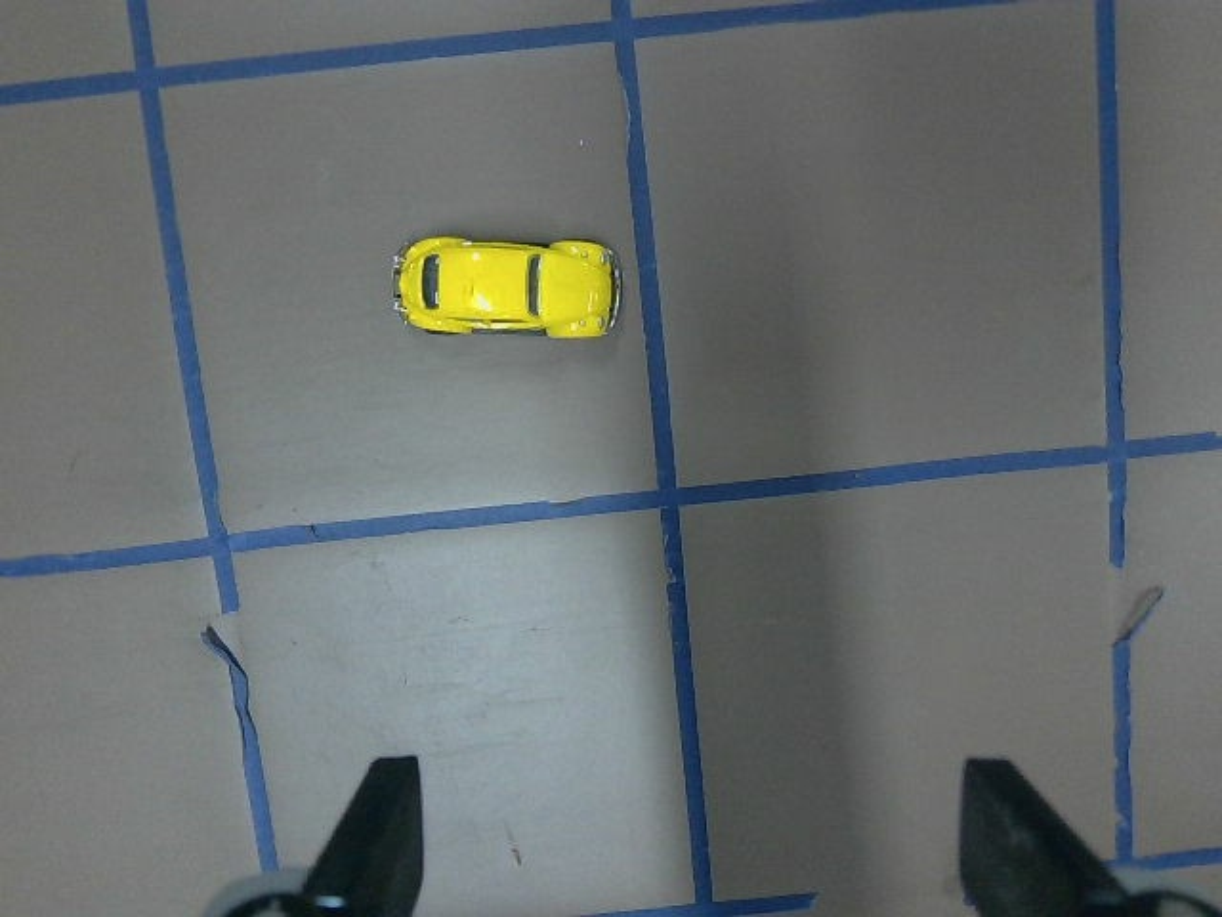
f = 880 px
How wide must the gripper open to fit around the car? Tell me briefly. 43 mm or so.
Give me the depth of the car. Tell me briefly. Depth: 433 mm.
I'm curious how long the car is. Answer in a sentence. I make the car about 113 mm.
